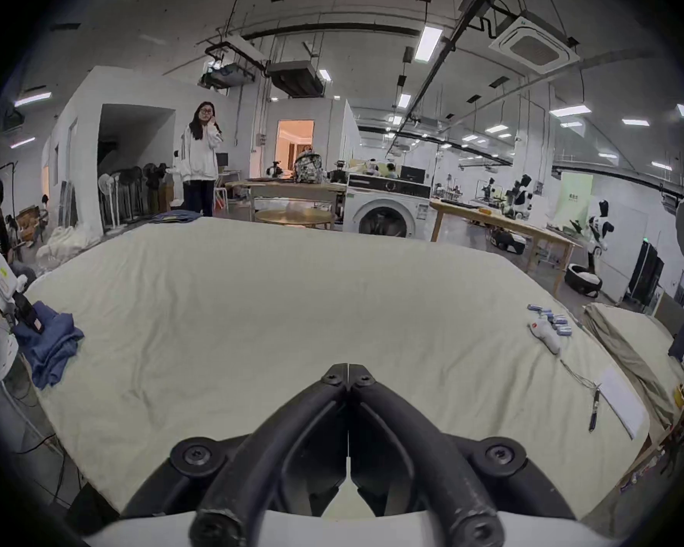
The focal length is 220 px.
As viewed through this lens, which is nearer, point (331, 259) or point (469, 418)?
point (469, 418)

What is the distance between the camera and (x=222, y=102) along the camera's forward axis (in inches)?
162.99

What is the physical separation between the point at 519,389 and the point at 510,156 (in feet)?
30.805

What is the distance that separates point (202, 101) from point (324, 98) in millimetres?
3373

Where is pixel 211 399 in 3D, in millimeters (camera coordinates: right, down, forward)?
(-184, 178, 240)

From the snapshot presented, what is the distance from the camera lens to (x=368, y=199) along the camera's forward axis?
143.1 cm

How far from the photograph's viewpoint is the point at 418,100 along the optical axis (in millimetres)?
5201

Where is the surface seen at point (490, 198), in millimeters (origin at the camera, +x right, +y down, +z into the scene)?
(4391, -2223, 5228)

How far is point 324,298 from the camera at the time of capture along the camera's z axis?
1.656 feet

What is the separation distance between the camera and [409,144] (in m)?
6.964

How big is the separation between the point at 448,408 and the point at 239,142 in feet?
22.276

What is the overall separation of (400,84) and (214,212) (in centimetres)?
802.1

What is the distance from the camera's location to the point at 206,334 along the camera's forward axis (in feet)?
1.146

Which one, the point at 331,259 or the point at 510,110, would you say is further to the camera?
the point at 510,110

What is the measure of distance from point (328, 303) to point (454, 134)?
917.8 cm

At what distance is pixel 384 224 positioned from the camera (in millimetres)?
1528

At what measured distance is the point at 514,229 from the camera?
4.404 feet

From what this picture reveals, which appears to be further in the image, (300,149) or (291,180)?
(300,149)

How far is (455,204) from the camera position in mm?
1468

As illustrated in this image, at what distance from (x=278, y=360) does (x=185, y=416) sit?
17.4cm

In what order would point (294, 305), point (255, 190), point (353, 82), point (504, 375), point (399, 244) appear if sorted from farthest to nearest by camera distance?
point (353, 82)
point (255, 190)
point (399, 244)
point (294, 305)
point (504, 375)

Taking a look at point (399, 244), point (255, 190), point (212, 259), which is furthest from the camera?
point (255, 190)

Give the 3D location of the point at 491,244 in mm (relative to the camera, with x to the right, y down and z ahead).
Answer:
(3192, -613, 3946)
